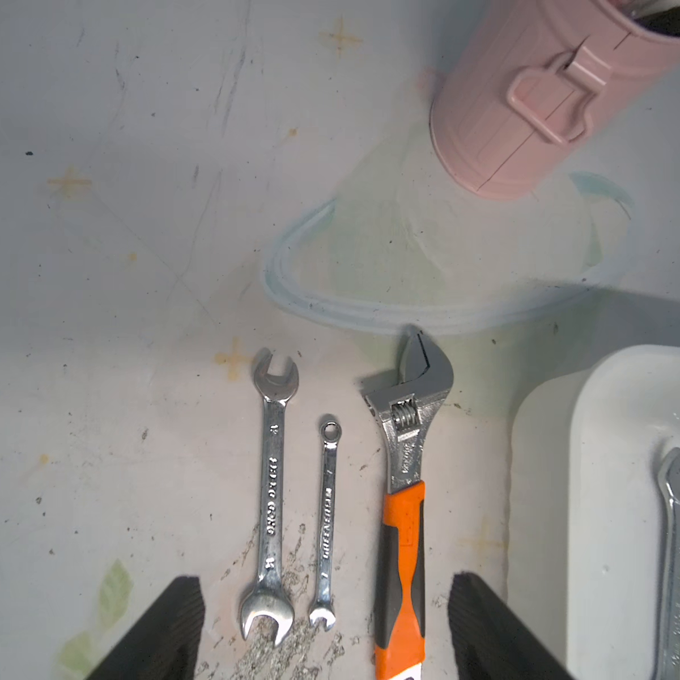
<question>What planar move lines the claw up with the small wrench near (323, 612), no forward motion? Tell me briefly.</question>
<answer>0.1 inches left and 5.2 inches down.</answer>
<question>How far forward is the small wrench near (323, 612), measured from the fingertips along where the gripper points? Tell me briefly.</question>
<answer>2.8 inches from the fingertips.</answer>
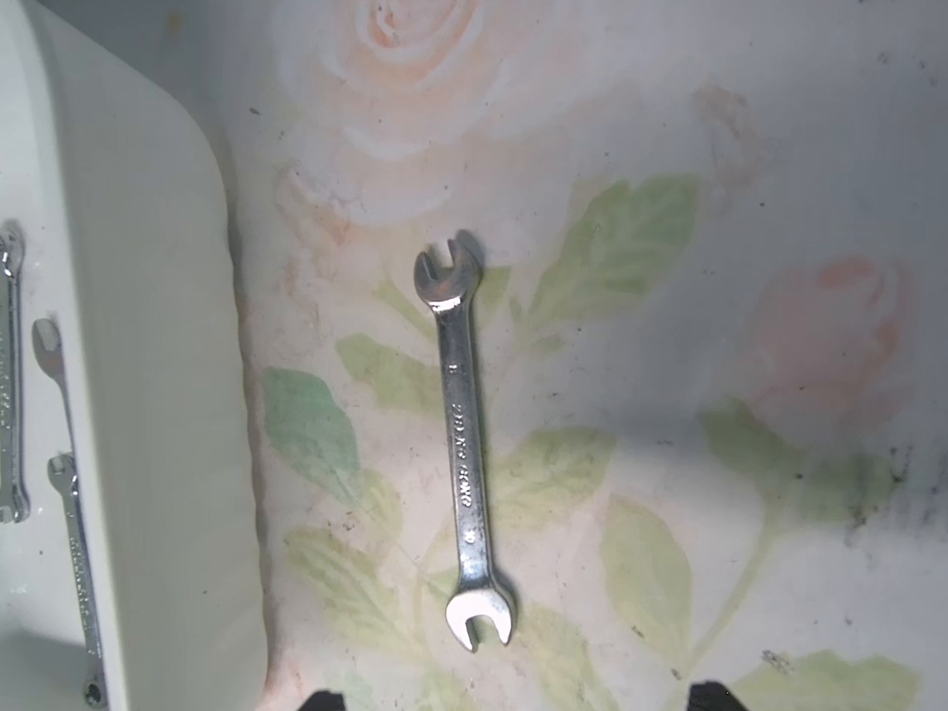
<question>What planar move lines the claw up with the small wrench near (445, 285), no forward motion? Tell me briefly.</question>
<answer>0.7 inches left and 2.1 inches up.</answer>
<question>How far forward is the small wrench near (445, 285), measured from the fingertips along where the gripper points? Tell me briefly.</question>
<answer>3.6 inches from the fingertips.</answer>
